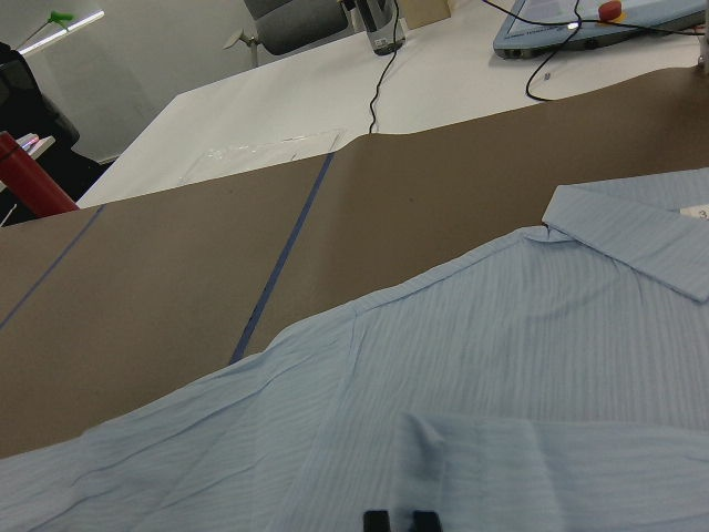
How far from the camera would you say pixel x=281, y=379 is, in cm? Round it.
approx. 37 centimetres

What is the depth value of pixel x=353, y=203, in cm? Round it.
approx. 51 centimetres

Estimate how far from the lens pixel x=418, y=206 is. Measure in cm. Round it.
approx. 46 centimetres

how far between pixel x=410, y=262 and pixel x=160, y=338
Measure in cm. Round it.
approx. 25 centimetres

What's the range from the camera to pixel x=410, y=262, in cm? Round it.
approx. 41 centimetres

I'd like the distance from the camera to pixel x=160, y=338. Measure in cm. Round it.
approx. 48 centimetres

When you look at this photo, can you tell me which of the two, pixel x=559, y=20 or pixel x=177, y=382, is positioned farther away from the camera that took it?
pixel x=559, y=20

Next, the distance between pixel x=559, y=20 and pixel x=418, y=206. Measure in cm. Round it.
approx. 50 centimetres

